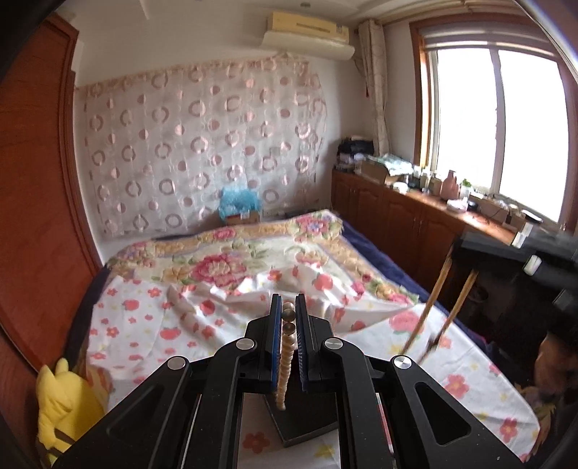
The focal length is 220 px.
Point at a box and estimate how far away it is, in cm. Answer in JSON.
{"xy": [251, 217], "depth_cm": 184.0}
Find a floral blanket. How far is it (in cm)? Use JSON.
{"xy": [185, 297], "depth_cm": 79.5}
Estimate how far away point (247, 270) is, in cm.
101.9
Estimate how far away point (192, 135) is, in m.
1.559
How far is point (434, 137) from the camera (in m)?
1.478
